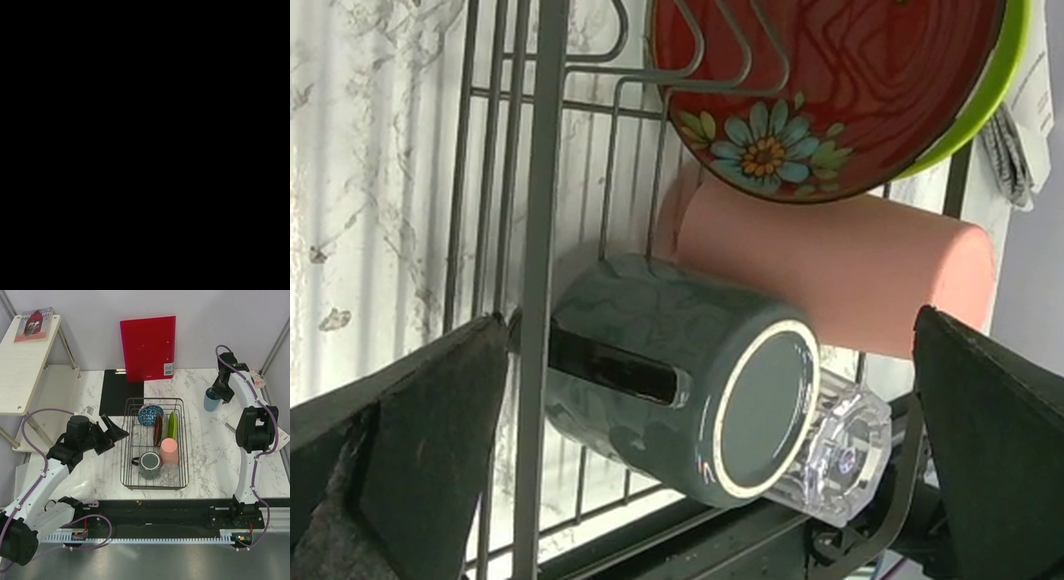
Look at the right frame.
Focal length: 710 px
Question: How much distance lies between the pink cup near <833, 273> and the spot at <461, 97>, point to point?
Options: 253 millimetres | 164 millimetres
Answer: 164 millimetres

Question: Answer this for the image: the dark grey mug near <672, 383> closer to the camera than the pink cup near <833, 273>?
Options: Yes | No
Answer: Yes

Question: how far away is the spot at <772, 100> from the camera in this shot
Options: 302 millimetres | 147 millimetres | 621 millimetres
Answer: 302 millimetres

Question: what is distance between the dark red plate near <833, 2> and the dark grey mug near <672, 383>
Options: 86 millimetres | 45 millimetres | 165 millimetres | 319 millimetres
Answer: 165 millimetres

